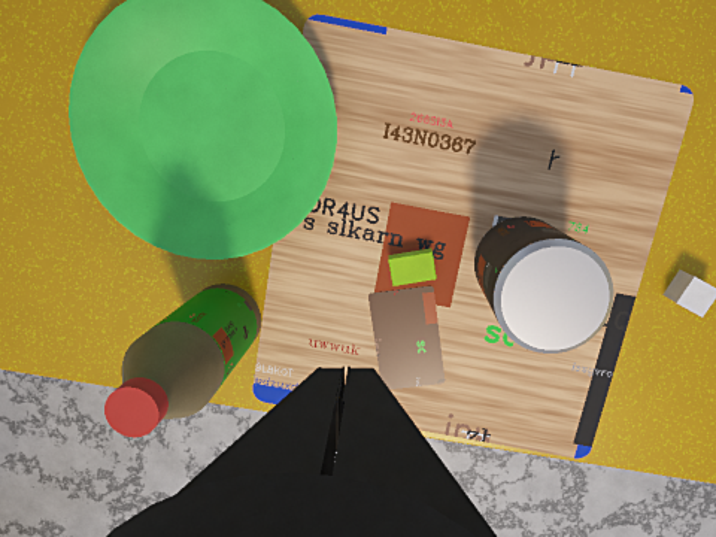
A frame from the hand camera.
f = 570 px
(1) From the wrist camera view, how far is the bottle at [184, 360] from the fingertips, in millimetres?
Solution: about 217 millimetres
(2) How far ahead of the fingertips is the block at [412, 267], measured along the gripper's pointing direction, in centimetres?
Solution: about 28.5 centimetres
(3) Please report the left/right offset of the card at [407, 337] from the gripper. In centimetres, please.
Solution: right 2.9 centimetres
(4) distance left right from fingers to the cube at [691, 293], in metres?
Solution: right 0.244 metres
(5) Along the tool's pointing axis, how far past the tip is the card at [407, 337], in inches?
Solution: about 11.8 inches
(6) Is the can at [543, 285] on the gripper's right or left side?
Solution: right
